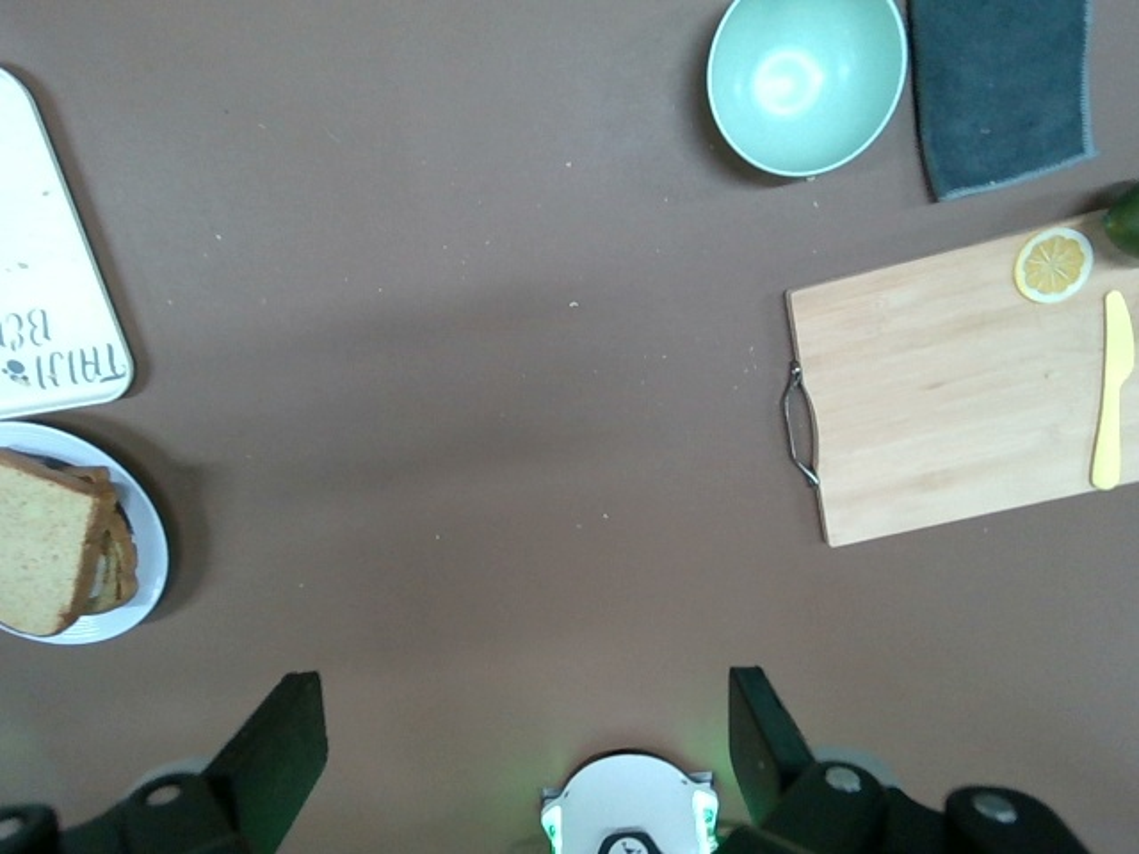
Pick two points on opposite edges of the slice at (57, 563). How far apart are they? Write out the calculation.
True size ≈ 13.6 cm
Edges: (57, 472), (57, 632)
Apparent size = 632 − 472 = 160 px
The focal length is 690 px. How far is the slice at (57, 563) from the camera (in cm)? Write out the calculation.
Depth = focal length × true size / apparent size = 690 × 13.6 / 160 = 58.6 cm
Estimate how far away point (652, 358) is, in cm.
57.9
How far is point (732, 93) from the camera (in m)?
0.499
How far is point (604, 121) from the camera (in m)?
0.520
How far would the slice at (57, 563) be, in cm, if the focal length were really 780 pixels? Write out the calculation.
Depth = focal length × true size / apparent size = 780 × 13.6 / 160 = 66.3 cm
